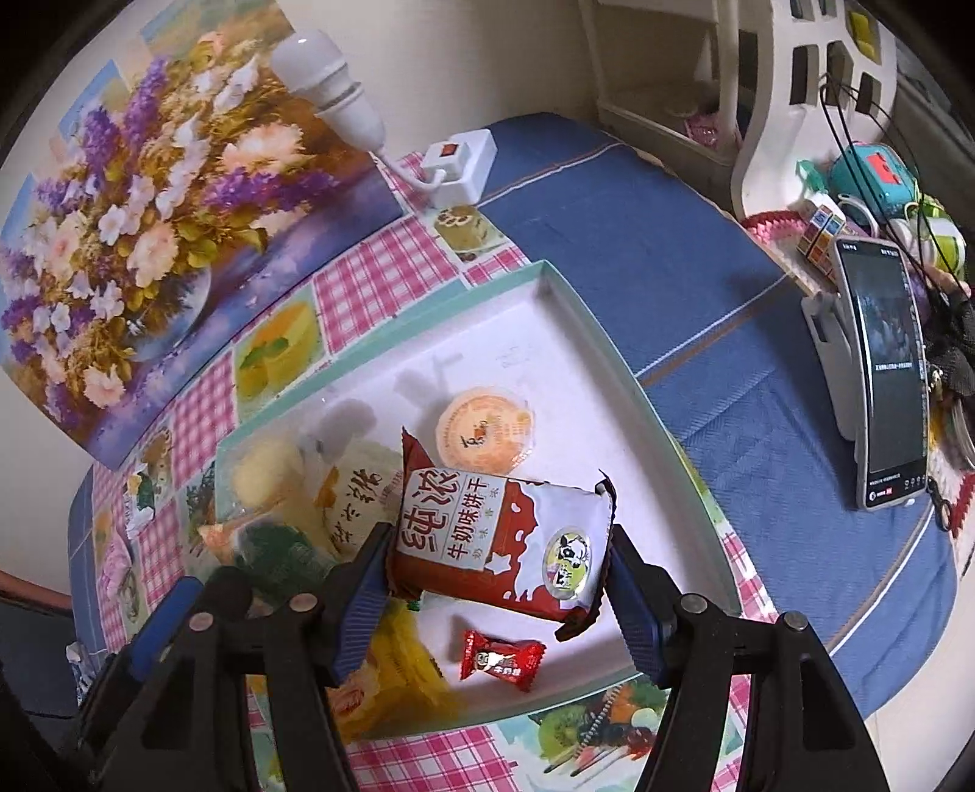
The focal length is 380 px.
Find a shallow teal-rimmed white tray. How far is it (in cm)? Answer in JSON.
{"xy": [585, 317], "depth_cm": 21.0}
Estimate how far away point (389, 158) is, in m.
0.213
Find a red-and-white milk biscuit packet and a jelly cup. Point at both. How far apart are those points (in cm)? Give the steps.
Red-and-white milk biscuit packet: at (500, 537), depth ≈ 10.8 cm
Jelly cup: at (485, 430), depth ≈ 18.3 cm
Offset across the image ≈ 3.2 cm
Depth offset = 18.3 − 10.8 = 7.5 cm
Straight-line distance = √(offset across the image² + depth offset²) = √(3.2² + 7.5²) = 8.2 cm
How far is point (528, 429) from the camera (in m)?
0.177
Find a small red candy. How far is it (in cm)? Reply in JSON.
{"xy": [501, 660], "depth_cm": 16.5}
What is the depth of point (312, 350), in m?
0.295
